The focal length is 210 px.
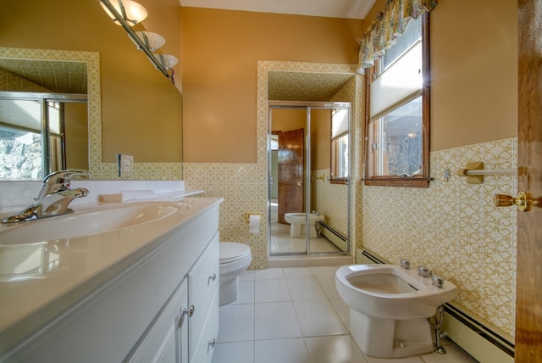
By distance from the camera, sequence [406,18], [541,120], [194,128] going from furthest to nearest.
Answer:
[194,128], [406,18], [541,120]

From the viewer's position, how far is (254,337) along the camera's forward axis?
1.22 m

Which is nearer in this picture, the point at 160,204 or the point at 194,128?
the point at 160,204

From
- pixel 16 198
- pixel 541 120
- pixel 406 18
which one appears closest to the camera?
pixel 541 120

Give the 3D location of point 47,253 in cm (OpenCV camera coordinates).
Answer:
(-37, 12, 34)

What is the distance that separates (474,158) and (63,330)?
153cm

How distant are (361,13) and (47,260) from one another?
2834mm

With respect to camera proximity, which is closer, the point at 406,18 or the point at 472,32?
the point at 472,32

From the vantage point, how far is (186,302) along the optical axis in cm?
66

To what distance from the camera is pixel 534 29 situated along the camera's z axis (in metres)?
0.52

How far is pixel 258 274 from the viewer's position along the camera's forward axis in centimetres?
200

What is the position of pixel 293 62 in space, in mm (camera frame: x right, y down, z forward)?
(228, -1207, 2090)

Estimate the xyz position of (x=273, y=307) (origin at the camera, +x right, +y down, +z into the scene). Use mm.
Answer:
(15, 914, 1498)

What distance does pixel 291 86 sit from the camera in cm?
249

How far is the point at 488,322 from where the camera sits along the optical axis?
990mm

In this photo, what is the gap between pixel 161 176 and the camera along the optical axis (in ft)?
5.47

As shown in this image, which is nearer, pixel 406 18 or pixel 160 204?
pixel 160 204

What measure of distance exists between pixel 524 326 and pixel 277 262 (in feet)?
5.80

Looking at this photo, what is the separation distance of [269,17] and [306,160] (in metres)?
1.52

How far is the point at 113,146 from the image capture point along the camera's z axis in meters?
1.15

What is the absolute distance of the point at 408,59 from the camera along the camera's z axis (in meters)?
1.54

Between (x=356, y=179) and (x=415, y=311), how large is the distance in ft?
4.36

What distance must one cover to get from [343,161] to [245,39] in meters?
1.67
